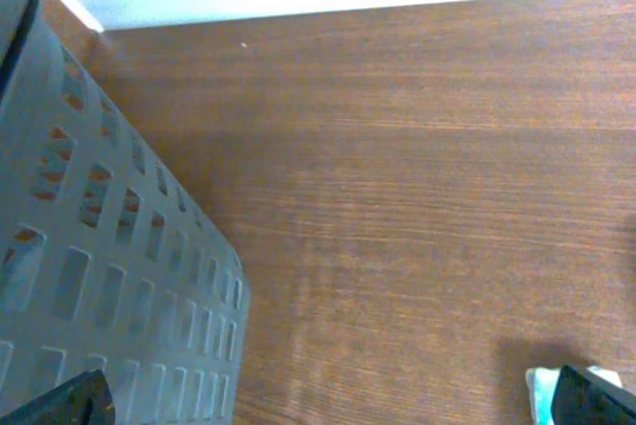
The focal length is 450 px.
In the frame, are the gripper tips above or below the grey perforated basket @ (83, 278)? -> below
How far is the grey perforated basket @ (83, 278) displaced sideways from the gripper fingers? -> left 9.3 centimeters
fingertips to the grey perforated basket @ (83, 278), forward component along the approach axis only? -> 7.0 centimeters
